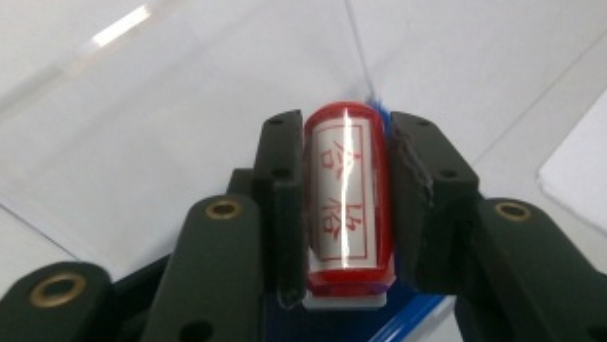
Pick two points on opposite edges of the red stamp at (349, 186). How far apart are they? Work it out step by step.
True span ≈ 5.3 cm
Endpoints: (349, 102), (349, 307)
Apparent span = 307 - 102 = 205 px
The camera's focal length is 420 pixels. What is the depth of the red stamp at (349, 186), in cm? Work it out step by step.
Depth = focal length * true span / apparent span = 420 * 5.3 / 205 = 10.9 cm
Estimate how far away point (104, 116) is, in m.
0.221
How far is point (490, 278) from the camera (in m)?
0.071
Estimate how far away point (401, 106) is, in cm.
21.1
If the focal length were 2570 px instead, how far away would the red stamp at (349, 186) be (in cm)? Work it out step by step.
Depth = focal length * true span / apparent span = 2570 * 5.3 / 205 = 66.4 cm
